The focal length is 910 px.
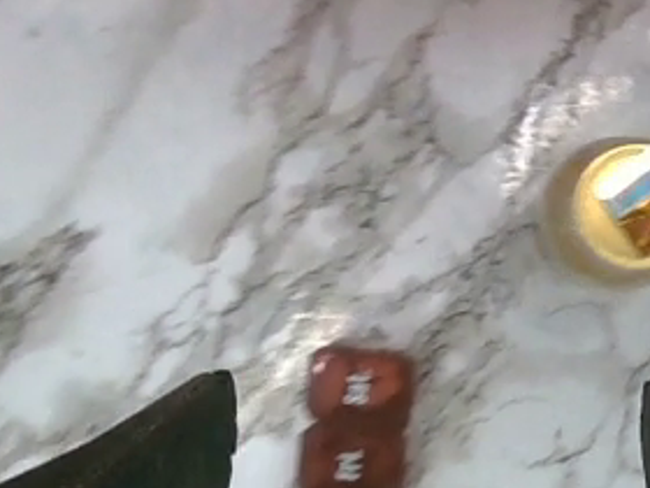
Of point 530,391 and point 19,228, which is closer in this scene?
point 530,391

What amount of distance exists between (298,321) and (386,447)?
6.2cm

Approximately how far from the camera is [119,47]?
1.238 ft

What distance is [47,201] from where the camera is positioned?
379 mm

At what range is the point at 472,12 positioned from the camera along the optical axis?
14.05 inches

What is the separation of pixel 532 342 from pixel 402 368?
5.5 centimetres

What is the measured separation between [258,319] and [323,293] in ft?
0.090

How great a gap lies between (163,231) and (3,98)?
0.269 feet

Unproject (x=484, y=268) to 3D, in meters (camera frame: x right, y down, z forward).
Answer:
(0.062, 0.010, 0.351)

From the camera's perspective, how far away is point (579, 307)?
34.5 cm

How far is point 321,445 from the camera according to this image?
0.335 meters

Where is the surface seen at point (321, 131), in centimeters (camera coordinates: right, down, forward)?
(0.0, -4.4, 36.4)

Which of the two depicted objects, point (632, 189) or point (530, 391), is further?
point (530, 391)

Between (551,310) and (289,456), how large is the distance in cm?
11.8

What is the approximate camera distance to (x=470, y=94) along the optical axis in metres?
0.355

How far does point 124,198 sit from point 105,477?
278 mm

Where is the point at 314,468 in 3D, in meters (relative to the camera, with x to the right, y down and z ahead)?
(-0.003, 0.082, 0.335)

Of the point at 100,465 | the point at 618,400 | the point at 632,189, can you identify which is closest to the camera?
the point at 100,465

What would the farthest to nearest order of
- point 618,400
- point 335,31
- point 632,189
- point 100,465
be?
point 335,31
point 618,400
point 632,189
point 100,465

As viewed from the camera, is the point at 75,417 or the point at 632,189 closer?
the point at 632,189

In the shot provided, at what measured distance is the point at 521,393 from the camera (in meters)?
0.347

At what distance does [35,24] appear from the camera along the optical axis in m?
0.383

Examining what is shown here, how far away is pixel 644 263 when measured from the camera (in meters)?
0.252
